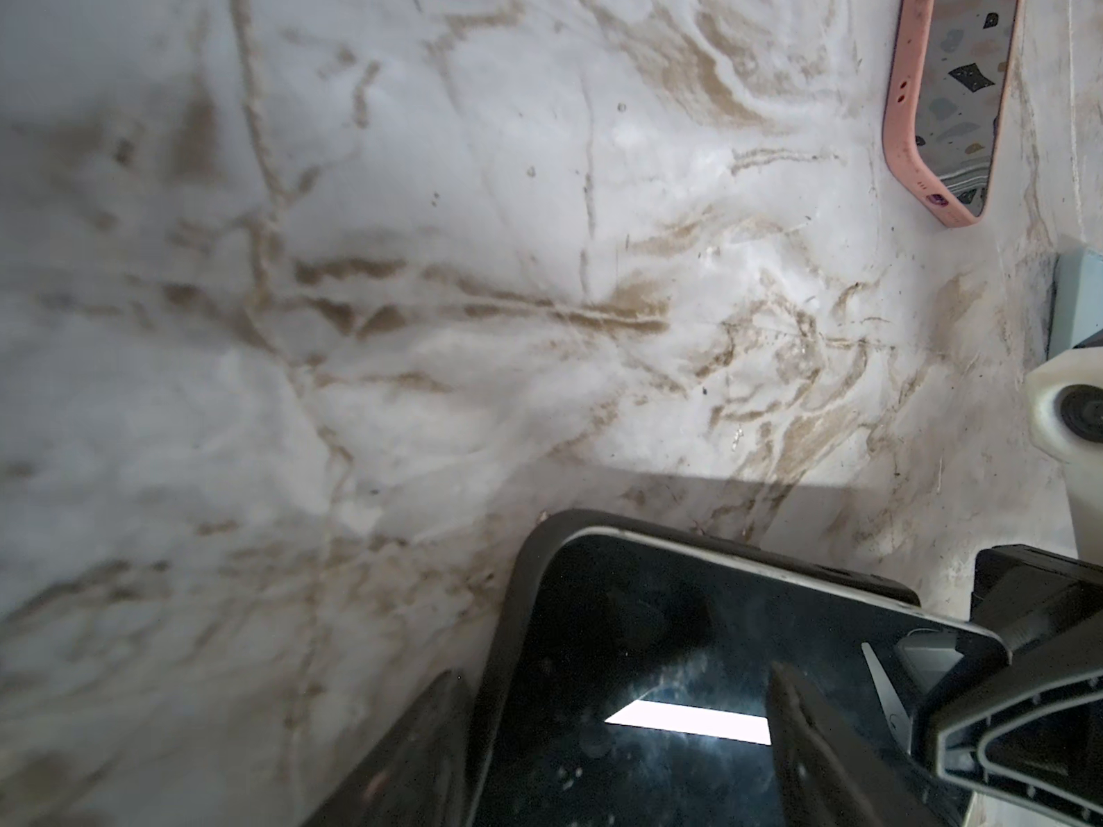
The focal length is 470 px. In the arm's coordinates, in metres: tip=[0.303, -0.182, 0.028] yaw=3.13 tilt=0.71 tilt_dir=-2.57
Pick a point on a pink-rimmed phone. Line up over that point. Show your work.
Pink-rimmed phone: at (958, 30)
Where the gripper would land: (592, 683)
Gap right in the image ≈ 0.163 m
Gap up in the image ≈ 0.183 m
Image right, in the arm's axes = (cos(yaw), sin(yaw)) = (cos(3.13), sin(3.13)) = (-1.000, 0.012)
Image up, in the arm's axes = (-sin(yaw), cos(yaw)) = (-0.012, -1.000)
Move = gap right · image right + gap up · image up = 0.163 · (-1.000, 0.012) + 0.183 · (-0.012, -1.000) = (-0.165, -0.181) m
Target = tip + move = (0.303, -0.182) + (-0.165, -0.181) = (0.138, -0.363) m
Length of the move = √((-0.165)² + (-0.181)²) = 0.245 m
Lined up before the move (within 0.02 m)? 0.245 ≥ 0.02, so no
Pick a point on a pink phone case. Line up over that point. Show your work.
Pink phone case: at (907, 165)
Where the gripper would land: (592, 683)
Gap right in the image ≈ 0.138 m
Gap up in the image ≈ 0.134 m
Image right, in the arm's axes = (cos(yaw), sin(yaw)) = (cos(3.13), sin(3.13)) = (-1.000, 0.012)
Image up, in the arm's axes = (-sin(yaw), cos(yaw)) = (-0.012, -1.000)
Move = gap right · image right + gap up · image up = 0.138 · (-1.000, 0.012) + 0.134 · (-0.012, -1.000) = (-0.140, -0.132) m
Target = tip + move = (0.303, -0.182) + (-0.140, -0.132) = (0.163, -0.314) m
Length of the move = √((-0.140)² + (-0.132)²) = 0.192 m
Lined up before the move (within 0.02 m)? 0.192 ≥ 0.02, so no
